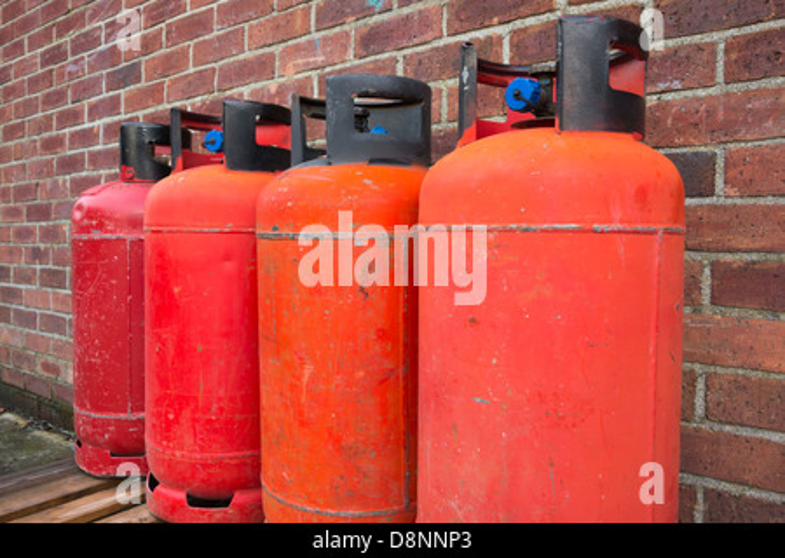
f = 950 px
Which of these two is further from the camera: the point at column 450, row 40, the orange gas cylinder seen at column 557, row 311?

Farther: the point at column 450, row 40

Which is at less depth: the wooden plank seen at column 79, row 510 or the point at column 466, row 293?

The point at column 466, row 293, it seems.

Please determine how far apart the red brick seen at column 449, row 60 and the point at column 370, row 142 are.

Roughly 0.32 metres in a straight line.

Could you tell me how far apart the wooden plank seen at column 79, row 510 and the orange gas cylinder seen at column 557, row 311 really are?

Looks like 1.00 metres.

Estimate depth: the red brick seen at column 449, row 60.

About 1.59 metres from the camera.

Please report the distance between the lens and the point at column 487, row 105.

1.55 metres, roughly.

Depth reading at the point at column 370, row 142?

The camera is 1.35 metres from the point at column 370, row 142.

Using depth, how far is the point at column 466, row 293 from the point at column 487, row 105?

Somewhere around 0.47 metres.

